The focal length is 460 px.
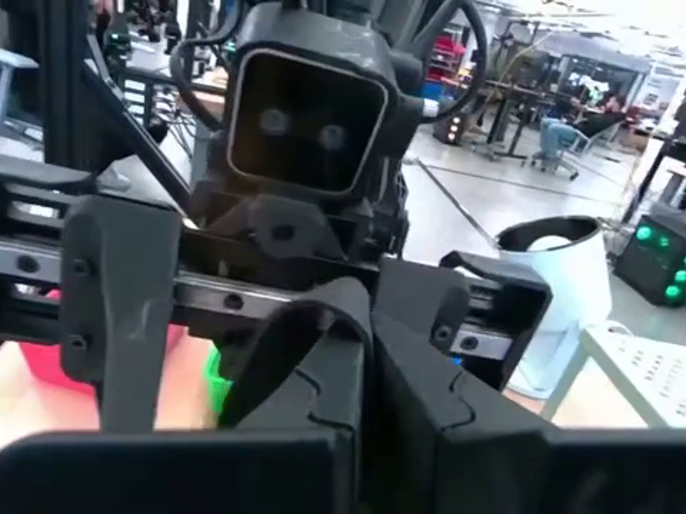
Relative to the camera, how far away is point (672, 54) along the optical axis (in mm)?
4206

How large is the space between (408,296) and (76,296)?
94 millimetres

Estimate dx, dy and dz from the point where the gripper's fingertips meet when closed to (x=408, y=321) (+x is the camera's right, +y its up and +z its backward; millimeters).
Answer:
(13, -1, -29)

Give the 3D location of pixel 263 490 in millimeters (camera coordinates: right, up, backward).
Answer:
(-6, -17, -34)

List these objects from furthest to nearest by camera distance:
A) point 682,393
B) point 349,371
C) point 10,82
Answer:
point 10,82 > point 682,393 > point 349,371

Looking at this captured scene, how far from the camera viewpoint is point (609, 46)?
444.0 cm

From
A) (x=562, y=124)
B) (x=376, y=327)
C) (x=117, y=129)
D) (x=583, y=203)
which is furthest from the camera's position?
(x=562, y=124)

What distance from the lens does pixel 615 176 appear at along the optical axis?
4701 millimetres

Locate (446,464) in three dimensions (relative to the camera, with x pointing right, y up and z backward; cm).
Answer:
(1.3, -2.6, -6.0)

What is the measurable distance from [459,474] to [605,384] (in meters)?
0.633

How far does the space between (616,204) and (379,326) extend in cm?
475.2

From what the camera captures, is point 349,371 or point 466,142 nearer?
point 349,371

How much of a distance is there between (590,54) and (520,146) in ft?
3.402

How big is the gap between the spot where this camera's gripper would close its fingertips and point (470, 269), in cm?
6.2

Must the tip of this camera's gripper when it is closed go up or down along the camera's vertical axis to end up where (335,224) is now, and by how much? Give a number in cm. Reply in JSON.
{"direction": "up", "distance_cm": 2.9}

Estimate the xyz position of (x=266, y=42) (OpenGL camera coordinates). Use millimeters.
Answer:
(-22, 61, -129)

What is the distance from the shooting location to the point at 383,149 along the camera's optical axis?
151 mm

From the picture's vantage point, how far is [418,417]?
0.230 ft

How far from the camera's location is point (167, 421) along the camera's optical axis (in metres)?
0.381

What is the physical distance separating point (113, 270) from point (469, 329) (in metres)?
0.116

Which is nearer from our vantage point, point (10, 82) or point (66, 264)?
point (66, 264)

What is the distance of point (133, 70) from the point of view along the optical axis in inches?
67.12

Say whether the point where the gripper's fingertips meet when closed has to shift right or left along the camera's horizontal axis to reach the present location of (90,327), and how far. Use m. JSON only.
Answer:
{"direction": "left", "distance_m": 0.078}

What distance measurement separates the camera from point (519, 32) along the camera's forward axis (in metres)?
4.700

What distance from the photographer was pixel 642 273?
3.190 m

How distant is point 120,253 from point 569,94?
17.697 feet
